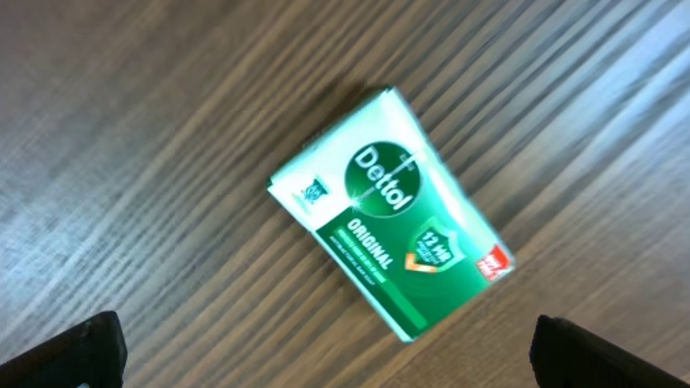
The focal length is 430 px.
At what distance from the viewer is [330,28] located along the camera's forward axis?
0.16 metres

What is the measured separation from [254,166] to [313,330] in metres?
0.08

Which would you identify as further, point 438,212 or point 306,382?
point 306,382

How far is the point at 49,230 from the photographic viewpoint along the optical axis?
17.9cm

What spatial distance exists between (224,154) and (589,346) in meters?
0.14

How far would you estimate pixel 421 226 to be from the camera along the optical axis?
0.16m

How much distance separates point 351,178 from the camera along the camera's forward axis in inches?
6.01

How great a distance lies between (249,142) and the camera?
172 mm

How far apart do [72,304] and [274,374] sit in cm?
9.6

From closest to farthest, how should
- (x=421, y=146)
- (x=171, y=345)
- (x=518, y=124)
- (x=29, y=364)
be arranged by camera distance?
(x=29, y=364) < (x=421, y=146) < (x=518, y=124) < (x=171, y=345)

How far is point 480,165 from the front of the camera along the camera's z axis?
0.18 metres

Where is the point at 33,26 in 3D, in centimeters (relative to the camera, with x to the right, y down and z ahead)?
(-11.8, -6.3, 15.6)

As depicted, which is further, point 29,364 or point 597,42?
point 597,42

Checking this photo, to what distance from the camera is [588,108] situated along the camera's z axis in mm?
174

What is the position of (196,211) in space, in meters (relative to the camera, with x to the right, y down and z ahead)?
(-0.063, 0.007, 0.180)

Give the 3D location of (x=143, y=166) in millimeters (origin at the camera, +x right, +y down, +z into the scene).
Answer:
(-83, -11, 173)

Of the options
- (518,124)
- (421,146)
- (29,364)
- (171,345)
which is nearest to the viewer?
(29,364)

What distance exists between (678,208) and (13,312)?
30.0 centimetres

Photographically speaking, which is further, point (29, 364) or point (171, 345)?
point (171, 345)

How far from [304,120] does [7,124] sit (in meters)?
0.12

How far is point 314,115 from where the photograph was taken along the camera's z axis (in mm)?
170

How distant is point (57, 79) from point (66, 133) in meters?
0.02

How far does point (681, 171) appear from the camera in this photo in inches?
7.26
